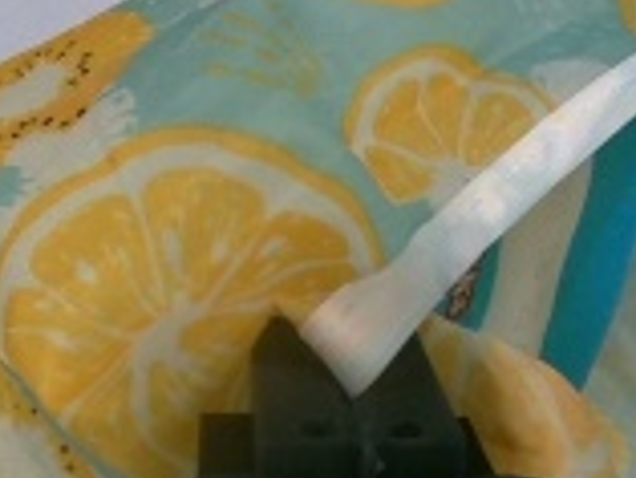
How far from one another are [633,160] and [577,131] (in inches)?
1.50

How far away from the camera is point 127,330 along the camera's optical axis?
0.335 ft

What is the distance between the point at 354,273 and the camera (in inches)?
3.93

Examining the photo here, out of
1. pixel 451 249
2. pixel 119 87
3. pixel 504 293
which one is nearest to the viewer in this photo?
pixel 451 249

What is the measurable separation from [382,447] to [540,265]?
0.240ft

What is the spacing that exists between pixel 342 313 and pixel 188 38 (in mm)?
49

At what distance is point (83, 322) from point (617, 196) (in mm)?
84

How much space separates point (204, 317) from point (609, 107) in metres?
0.05

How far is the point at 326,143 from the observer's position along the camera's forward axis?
10.6 centimetres

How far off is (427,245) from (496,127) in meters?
0.02

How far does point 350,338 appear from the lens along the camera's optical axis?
3.69 inches

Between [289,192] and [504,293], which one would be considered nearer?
[289,192]

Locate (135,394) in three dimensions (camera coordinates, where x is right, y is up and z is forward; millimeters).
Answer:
(-22, -19, 104)

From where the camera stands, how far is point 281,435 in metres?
0.08

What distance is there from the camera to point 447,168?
10.1 cm

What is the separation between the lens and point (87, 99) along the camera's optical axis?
125 millimetres

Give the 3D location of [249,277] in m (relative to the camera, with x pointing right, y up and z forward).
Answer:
(-0.008, -0.005, 0.102)

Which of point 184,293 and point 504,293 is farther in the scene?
point 504,293

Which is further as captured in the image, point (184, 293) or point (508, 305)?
point (508, 305)

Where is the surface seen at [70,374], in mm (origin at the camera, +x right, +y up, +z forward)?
(-30, -16, 103)

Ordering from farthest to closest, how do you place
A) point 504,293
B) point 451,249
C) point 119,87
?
point 504,293 > point 119,87 > point 451,249

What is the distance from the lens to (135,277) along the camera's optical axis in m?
0.10

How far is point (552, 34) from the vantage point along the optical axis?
0.11 meters
